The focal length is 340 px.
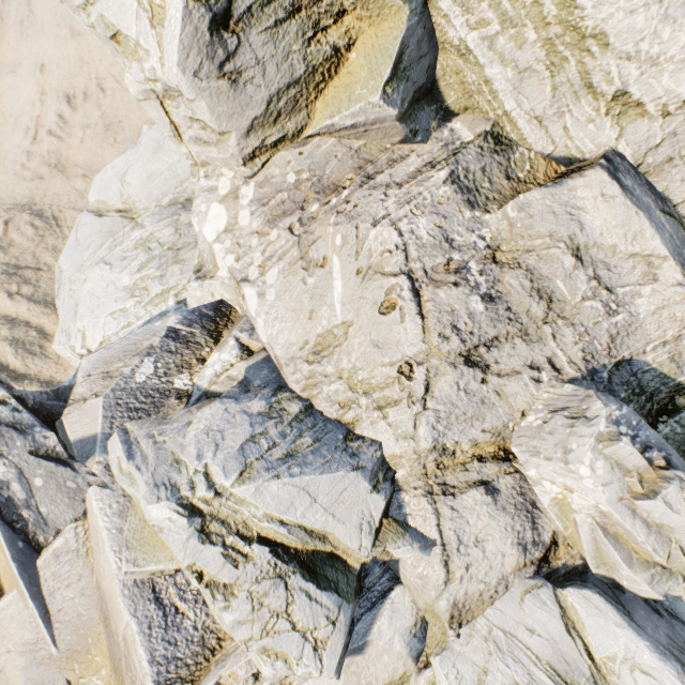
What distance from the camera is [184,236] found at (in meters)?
12.9

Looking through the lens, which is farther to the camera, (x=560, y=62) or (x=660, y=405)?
(x=660, y=405)

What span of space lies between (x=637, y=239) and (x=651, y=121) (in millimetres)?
2461

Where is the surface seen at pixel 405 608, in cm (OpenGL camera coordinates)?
(136, -580, -746)

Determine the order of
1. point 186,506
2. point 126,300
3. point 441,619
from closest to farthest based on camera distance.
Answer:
point 186,506, point 441,619, point 126,300

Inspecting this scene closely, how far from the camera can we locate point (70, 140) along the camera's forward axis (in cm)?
2598

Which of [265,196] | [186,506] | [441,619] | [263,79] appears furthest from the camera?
[265,196]

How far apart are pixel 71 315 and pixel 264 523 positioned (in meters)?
13.3

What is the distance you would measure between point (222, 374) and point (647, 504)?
912cm

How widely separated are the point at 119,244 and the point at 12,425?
8.00 meters

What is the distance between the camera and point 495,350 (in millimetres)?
7656

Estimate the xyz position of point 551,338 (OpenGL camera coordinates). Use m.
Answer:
(4.73, 0.08, -7.75)

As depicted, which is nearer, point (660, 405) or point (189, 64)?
point (189, 64)

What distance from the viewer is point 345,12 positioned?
768 cm

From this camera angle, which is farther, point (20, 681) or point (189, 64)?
point (20, 681)

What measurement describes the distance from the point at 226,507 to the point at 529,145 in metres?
10.6

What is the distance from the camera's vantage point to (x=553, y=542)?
7.25 m

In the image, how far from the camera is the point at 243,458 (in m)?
7.05

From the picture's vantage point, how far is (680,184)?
7965 millimetres

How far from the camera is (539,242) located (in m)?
7.75

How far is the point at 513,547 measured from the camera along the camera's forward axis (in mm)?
7199

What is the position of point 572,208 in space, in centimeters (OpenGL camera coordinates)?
(507, 297, -757)

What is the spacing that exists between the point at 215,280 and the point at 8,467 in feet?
21.6
